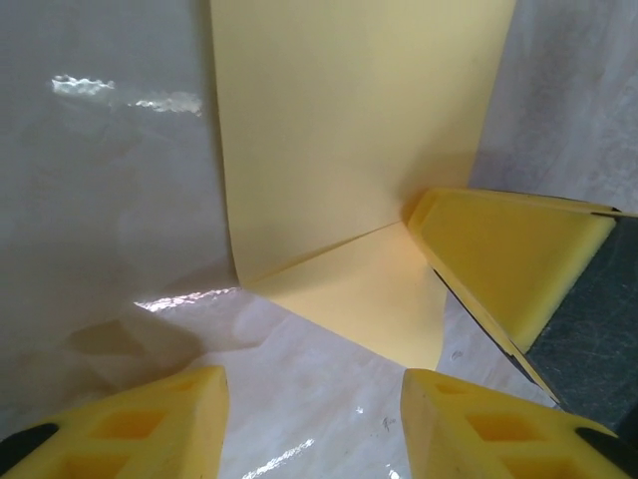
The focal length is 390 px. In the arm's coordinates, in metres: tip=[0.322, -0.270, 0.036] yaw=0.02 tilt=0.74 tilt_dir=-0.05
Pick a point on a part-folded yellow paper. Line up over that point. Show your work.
Part-folded yellow paper: at (353, 100)
Spot straight below the gripper: (266, 342)
Error right in the picture ~ 0.029 m
Error up in the picture ~ 0.059 m
Picture right, in the arm's axes = (cos(yaw), sin(yaw)) = (cos(0.02), sin(0.02)) = (1.000, 0.020)
Picture up, in the arm's axes = (-sin(yaw), cos(yaw)) = (-0.020, 1.000)
Move = error right * picture right + error up * picture up = 0.029 * (1.000, 0.020) + 0.059 * (-0.020, 1.000) = (0.028, 0.060) m
New position = tip + move = (0.322, -0.270) + (0.028, 0.060) = (0.350, -0.210) m
Distance to move = sqrt(0.028**2 + 0.060**2) = 0.066 m
Lined up before the move (within 0.02 m)? 0.066 >= 0.02, so no
